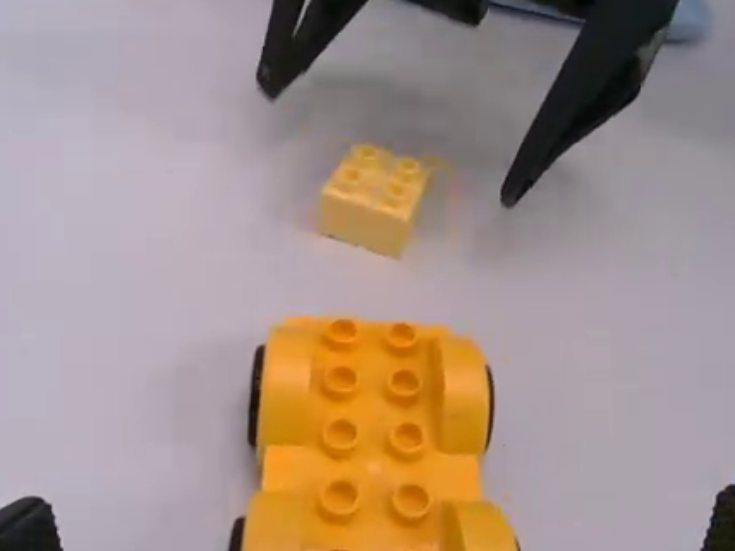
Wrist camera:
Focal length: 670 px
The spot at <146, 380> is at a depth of 0.191 m.
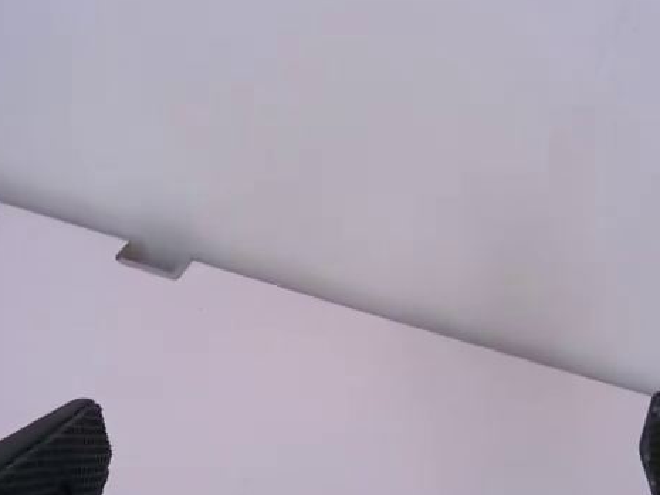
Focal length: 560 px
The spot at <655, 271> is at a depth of 0.469 m.
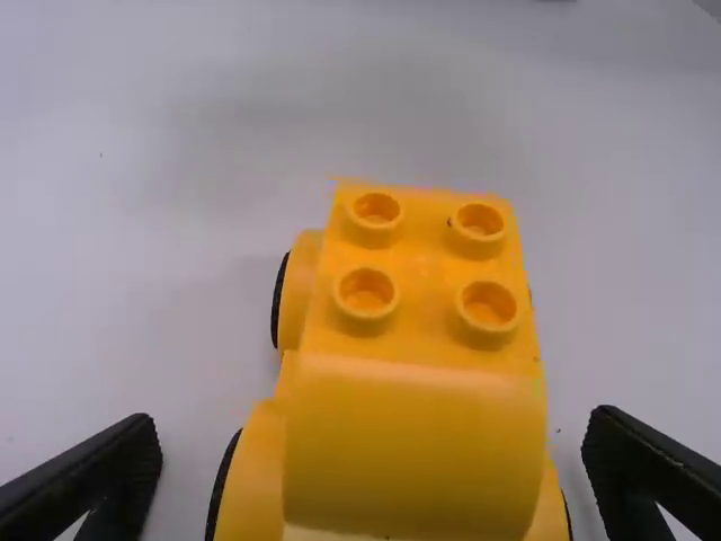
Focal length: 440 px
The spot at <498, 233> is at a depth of 0.075 m.
